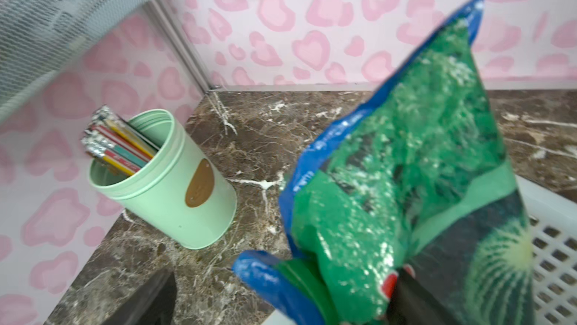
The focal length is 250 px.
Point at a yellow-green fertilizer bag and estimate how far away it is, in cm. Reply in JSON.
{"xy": [378, 175], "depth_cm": 8.4}
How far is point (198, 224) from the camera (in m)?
0.313
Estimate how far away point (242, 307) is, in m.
0.284
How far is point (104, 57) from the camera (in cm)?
43.8
